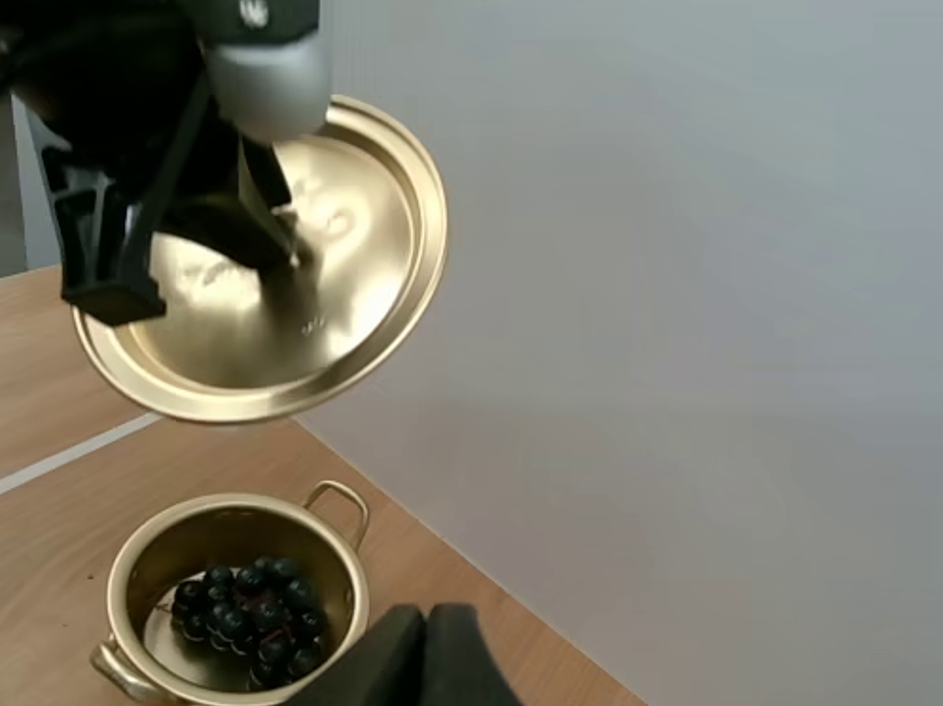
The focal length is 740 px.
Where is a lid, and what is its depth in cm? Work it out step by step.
Pixel: (247, 347)
Edge pixels: (137, 402), (435, 171)
Span in the image = sqrt((435 - 137)^2 + (402 - 171)^2) = 377 px
Actual span: about 16.4 cm
Distance from the camera = focal length * actual span / span in the image = 740 * 16.4 / 377 = 32.2 cm
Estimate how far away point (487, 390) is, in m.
0.57
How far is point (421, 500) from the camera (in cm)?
67.0
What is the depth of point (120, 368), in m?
0.30
